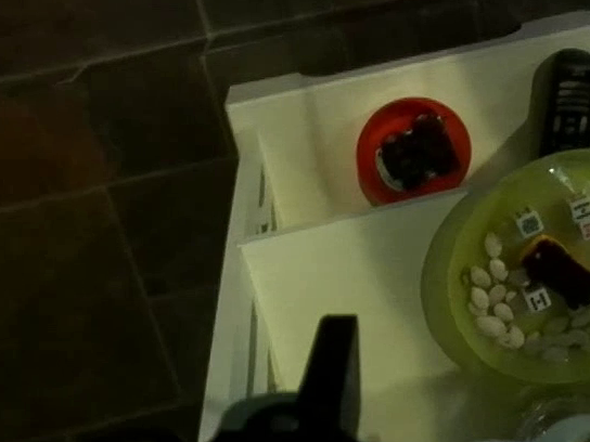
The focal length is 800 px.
Can the camera see the red bowl right now? True or false?
True
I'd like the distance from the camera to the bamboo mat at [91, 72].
I don't see the bamboo mat anywhere in the frame.
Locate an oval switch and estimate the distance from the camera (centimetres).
I don't see any oval switch in this image.
Can you tell if point [177, 301] is more than 50 centimetres away from the camera? True or false?
True
